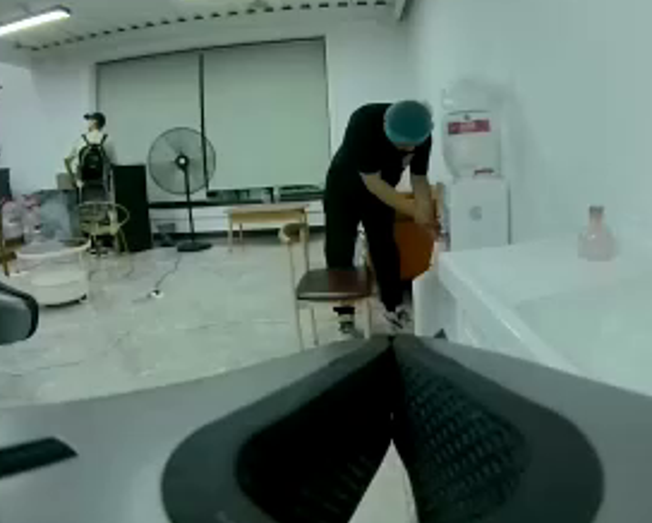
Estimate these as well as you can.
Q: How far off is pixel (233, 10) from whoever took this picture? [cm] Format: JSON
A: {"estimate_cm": 379.9}
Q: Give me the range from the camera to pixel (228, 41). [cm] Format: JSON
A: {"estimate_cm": 397.6}
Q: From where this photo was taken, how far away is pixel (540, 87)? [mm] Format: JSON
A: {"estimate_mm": 1042}
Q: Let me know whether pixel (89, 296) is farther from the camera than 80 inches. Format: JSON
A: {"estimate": true}
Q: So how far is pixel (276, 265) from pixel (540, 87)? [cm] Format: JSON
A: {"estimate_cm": 298.7}
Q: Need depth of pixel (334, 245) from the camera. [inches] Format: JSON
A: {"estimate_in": 80.1}
